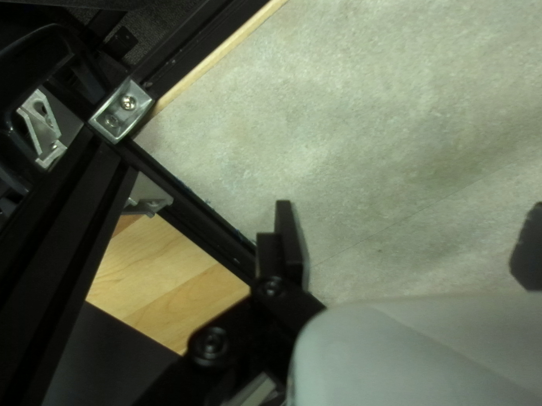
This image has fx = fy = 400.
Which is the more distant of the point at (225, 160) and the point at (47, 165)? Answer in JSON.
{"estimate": "point at (225, 160)"}
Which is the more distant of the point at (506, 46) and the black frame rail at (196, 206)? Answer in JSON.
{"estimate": "black frame rail at (196, 206)"}
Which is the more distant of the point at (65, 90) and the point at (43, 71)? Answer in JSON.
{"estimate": "point at (43, 71)"}
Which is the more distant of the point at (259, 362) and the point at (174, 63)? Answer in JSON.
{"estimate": "point at (174, 63)"}
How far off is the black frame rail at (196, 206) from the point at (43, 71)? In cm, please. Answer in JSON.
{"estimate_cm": 15.1}
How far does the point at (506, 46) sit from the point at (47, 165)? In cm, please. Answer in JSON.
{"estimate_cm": 24.7}
